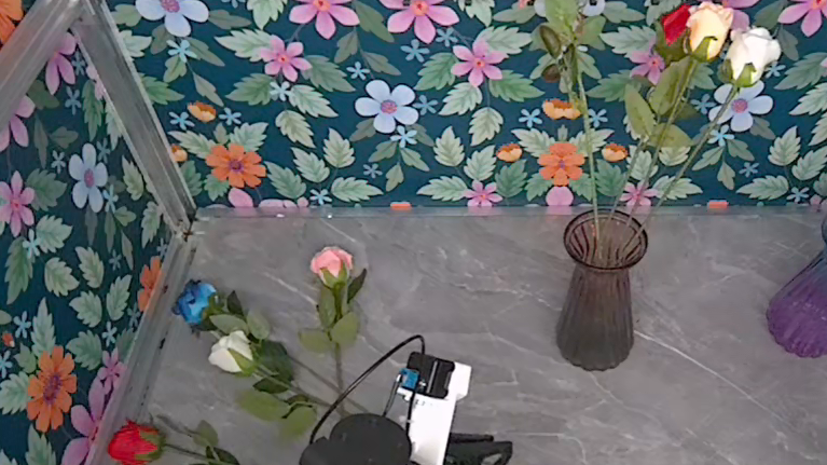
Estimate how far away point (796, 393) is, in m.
1.026
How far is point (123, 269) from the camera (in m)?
1.113
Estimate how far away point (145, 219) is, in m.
1.173
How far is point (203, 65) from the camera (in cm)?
105.3
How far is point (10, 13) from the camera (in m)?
0.865
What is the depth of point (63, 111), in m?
0.971
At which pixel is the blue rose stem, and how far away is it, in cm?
(197, 303), 104.8 cm
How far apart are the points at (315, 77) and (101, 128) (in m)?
0.291
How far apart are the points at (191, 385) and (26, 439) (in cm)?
19.2
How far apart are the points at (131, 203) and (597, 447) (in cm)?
75.0
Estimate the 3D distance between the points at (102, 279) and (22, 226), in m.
0.176
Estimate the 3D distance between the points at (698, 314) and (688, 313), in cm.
1.3
